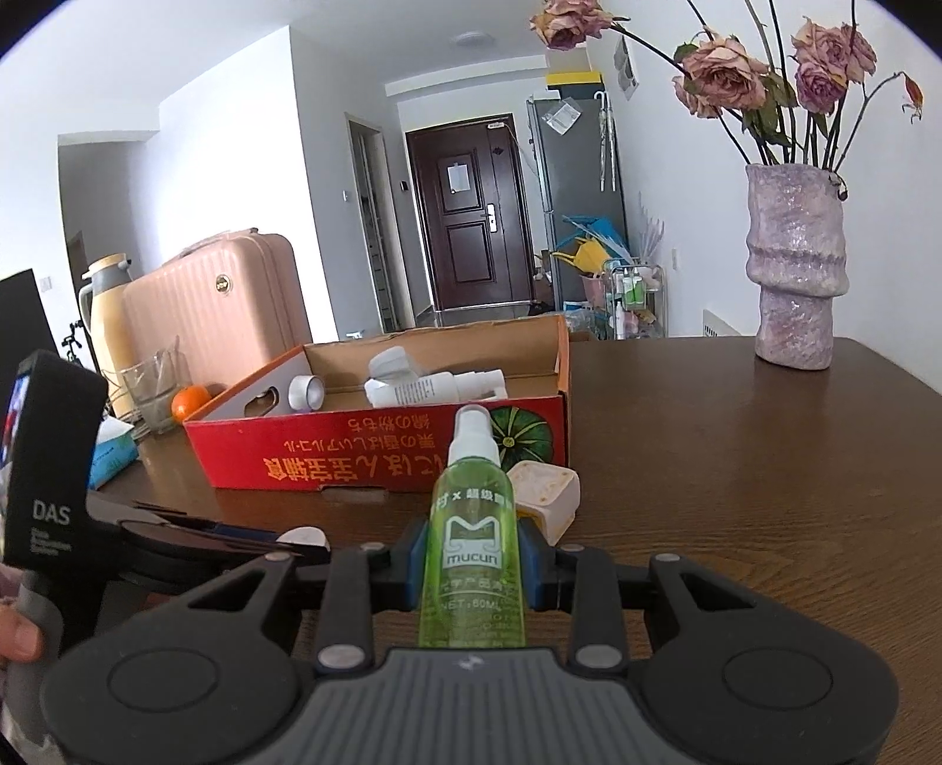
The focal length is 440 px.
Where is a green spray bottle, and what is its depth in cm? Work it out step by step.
Position in the image: (473, 530)
Edge pixels: (427, 526), (517, 526)
Size in pixels = 517 - 427 = 90 px
Actual size ~ 2.8 cm
Depth = focal length * actual size / size in pixels = 440 * 2.8 / 90 = 13.7 cm
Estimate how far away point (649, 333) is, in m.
1.897
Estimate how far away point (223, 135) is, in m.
2.243
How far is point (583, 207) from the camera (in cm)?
265.3
